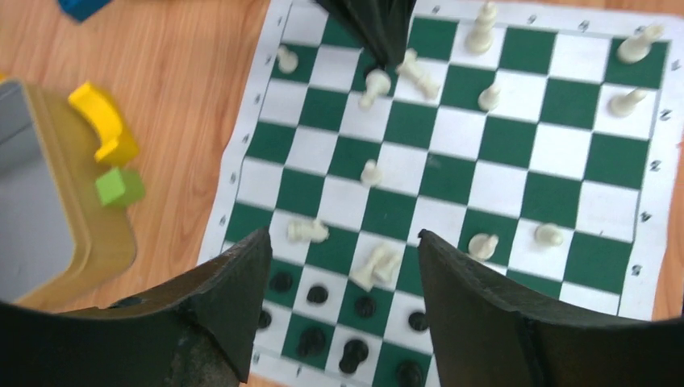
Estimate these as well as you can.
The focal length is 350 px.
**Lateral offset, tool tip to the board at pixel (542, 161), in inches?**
About 5.7 inches to the right.

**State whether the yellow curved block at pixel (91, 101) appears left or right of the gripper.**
Left, judging by the image.

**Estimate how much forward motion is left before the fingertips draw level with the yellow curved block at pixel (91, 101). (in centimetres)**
The yellow curved block at pixel (91, 101): 18.8 centimetres.

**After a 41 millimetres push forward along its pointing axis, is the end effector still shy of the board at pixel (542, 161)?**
yes

